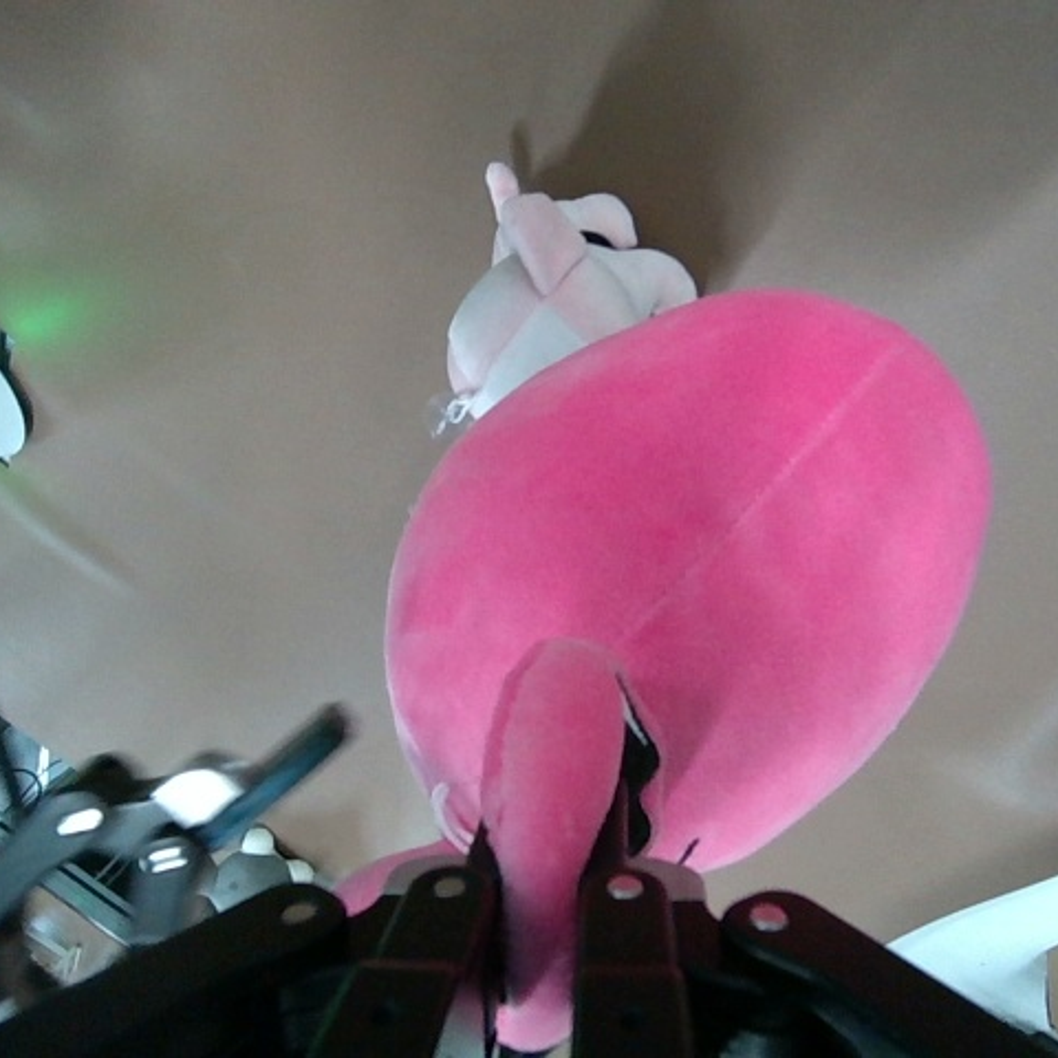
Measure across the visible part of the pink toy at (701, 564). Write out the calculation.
Physical size ≈ 15.6 cm
Edges: (437, 806), (930, 356)
Size in the image = √((930 − 437)² + (806 − 356)²) = 667 px
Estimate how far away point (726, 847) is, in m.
0.179
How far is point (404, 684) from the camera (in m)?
0.181
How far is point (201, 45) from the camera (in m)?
0.534
